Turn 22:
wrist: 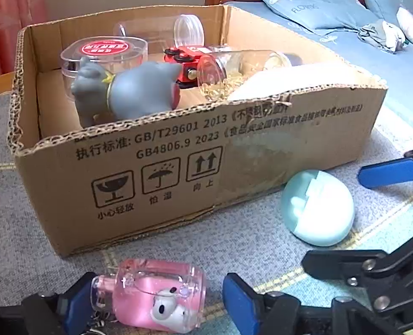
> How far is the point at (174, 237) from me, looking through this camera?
~18.0 cm
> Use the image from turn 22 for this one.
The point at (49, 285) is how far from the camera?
~14.2 cm
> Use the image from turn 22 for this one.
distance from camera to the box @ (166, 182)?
~15.7 cm
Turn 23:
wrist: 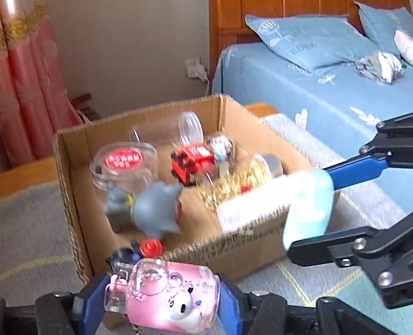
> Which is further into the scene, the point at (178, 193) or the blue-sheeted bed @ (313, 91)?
the blue-sheeted bed @ (313, 91)
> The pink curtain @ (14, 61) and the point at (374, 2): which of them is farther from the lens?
the point at (374, 2)
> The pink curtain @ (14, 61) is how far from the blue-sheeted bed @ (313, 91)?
~85.8 cm
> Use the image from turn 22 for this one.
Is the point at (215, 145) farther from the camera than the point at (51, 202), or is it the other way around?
the point at (215, 145)
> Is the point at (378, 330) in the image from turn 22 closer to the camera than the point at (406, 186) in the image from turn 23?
yes
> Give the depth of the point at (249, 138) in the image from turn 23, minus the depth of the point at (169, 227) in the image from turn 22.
25.1 cm
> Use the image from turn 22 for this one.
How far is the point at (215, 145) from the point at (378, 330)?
~11.2 cm
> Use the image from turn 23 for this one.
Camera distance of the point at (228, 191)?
~34.8 cm
